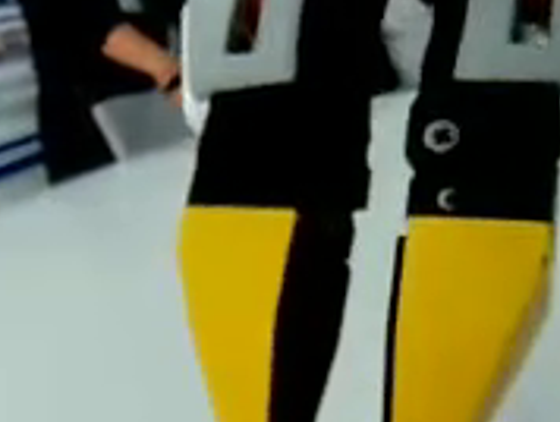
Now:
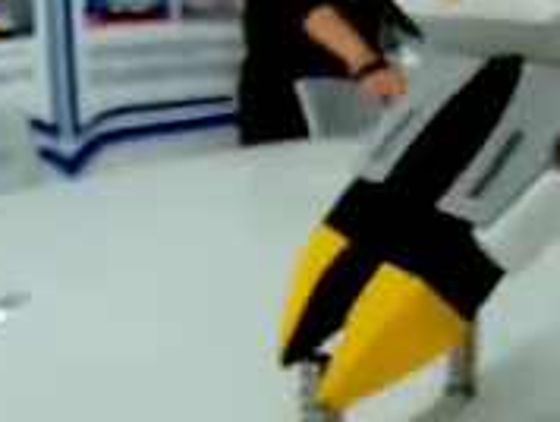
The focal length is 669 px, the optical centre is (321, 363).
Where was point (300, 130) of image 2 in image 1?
[106, 156]
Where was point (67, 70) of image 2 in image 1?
out of view
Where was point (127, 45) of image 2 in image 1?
out of view
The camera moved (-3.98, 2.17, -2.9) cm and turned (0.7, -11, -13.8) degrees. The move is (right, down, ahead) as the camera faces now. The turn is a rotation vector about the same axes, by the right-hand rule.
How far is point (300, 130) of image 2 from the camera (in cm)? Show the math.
Match in image 1: (106, 156)
Lens distortion: too large to triangulate
Estimated depth ≈ 155.8 cm
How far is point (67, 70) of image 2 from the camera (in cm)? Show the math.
Match in image 1: out of view, so can't triangulate
Estimated depth ≈ 200.2 cm
